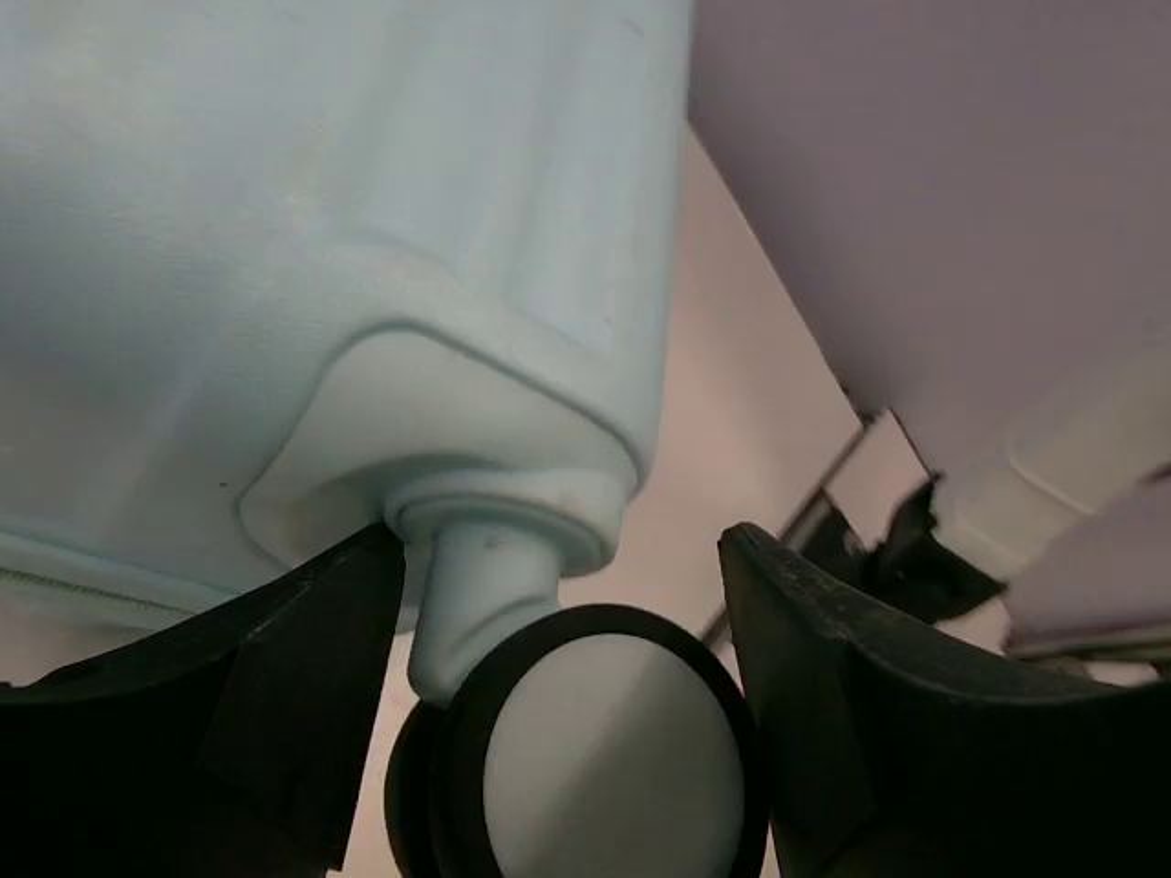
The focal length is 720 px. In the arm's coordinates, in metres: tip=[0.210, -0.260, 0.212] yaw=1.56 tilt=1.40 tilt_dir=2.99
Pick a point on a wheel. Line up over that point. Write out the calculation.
Wheel: pixel (613, 769)
Where the gripper would land: (562, 527)
Gap right in the image ~ -0.012 m (as if seen from straight overhead; perspective puts the point's pixel right of the landing spot)
Gap up in the image ~ -0.048 m
Image right, in the arm's axes = (cos(yaw), sin(yaw)) = (cos(1.56), sin(1.56)) = (0.011, 1.000)
Image up, in the arm's axes = (-sin(yaw), cos(yaw)) = (-1.000, 0.011)
Move = gap right * image right + gap up * image up = -0.012 * (0.011, 1.000) + (-0.048) * (-1.000, 0.011) = (0.048, -0.013) m
Goal = tip + move = (0.210, -0.260) + (0.048, -0.013) = (0.258, -0.273) m
Length of the move = sqrt(0.048**2 + (-0.013)**2) = 0.050 m
Lined up before the move (within 0.02 m)? 0.050 >= 0.02, so no
